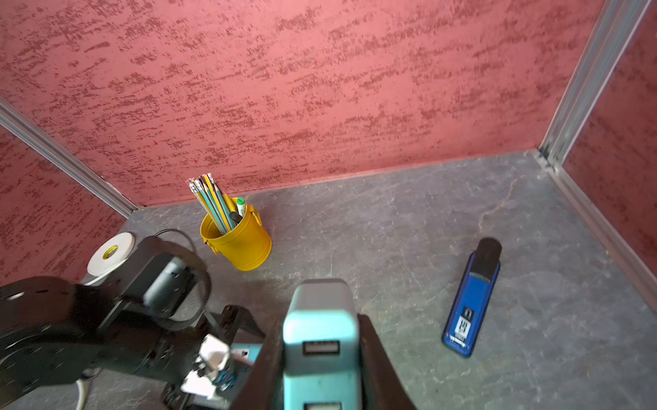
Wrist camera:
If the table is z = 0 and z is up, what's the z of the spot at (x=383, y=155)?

about 33 millimetres

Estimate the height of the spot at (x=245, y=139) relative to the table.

about 141 millimetres

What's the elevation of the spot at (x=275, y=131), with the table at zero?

about 144 millimetres

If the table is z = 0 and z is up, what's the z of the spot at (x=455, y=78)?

about 169 millimetres

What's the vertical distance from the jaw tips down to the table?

about 292 millimetres

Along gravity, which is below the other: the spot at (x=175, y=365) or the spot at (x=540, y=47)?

the spot at (x=175, y=365)

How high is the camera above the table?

about 393 millimetres

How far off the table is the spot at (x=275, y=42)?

about 300 millimetres

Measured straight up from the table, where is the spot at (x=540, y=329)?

about 0 millimetres

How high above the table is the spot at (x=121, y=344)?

about 198 millimetres

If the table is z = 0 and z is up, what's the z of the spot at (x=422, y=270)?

about 0 millimetres

